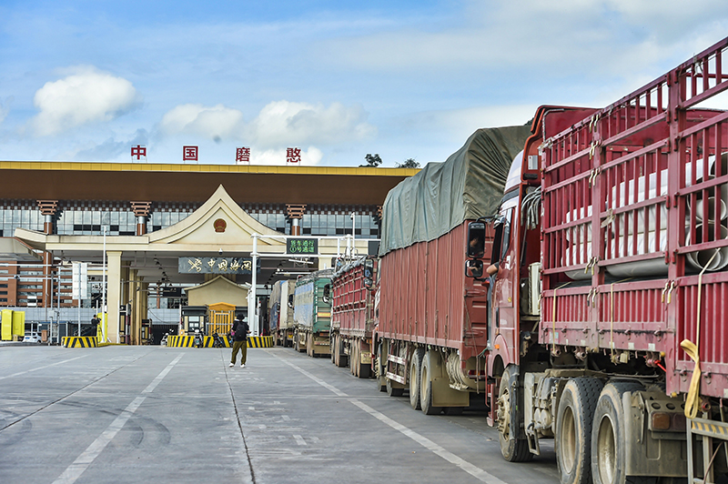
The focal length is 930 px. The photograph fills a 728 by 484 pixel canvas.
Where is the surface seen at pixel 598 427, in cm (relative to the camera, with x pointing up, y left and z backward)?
(-155, -196, -774)

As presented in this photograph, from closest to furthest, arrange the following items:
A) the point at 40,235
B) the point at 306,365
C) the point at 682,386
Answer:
the point at 682,386 < the point at 306,365 < the point at 40,235

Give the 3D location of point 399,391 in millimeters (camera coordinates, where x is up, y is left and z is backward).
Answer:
(-3264, -764, -20188)

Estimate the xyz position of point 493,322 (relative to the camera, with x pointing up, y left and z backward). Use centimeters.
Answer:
(-101, -163, -1166)

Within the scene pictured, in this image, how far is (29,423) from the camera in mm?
13898

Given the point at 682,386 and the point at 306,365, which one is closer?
the point at 682,386

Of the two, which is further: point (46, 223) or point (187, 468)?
point (46, 223)

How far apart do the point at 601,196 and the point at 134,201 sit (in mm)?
68591

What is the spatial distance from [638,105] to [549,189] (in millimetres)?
2063

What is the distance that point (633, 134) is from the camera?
7.57m

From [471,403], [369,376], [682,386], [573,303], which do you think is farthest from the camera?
[369,376]

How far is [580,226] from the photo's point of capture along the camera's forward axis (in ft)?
28.1

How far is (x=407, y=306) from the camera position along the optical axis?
18.0 metres

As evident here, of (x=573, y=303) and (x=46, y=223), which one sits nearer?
(x=573, y=303)

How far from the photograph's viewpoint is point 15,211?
7462 cm

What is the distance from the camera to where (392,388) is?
65.7ft

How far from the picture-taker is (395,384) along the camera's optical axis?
19.9m

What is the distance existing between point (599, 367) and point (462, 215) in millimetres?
5091

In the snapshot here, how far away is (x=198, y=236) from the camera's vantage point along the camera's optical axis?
213ft

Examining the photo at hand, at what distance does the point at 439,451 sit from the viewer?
11531 mm

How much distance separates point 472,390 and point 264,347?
136 ft

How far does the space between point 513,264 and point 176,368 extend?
20.7 m

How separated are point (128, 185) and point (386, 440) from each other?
62.5 meters
